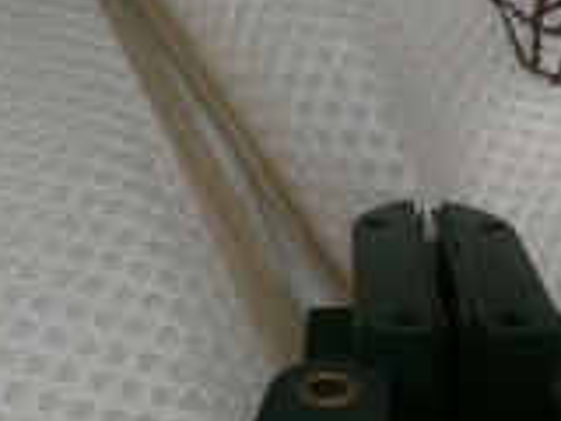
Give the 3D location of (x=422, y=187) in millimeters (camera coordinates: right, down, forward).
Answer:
(23, -4, 122)

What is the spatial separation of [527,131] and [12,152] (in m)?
0.098

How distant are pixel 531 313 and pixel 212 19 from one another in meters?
0.097

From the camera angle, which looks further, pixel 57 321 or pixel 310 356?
pixel 57 321

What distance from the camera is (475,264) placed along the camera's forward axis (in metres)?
0.088

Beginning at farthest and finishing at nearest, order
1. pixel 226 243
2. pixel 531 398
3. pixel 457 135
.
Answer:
pixel 457 135, pixel 226 243, pixel 531 398

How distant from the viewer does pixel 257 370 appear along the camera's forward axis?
0.101m

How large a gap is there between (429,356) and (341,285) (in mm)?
36

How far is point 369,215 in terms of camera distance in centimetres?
10.8

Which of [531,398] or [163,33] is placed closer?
[531,398]

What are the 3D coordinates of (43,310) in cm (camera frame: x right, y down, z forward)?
(-3.8, 1.6, 12.9)

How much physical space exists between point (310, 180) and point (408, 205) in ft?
0.062

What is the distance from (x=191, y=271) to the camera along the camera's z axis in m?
0.112

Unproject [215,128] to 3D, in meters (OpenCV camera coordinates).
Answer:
(-0.011, -0.014, 0.138)

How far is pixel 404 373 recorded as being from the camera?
0.077 m

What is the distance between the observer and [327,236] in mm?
118

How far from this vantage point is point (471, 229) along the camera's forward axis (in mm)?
98

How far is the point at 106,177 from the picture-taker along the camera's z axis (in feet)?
0.417

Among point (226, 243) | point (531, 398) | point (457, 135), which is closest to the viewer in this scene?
point (531, 398)

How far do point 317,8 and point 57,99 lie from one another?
5.3cm

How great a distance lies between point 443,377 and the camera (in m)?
0.083

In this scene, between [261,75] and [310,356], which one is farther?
[261,75]

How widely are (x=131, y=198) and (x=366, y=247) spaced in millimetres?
45
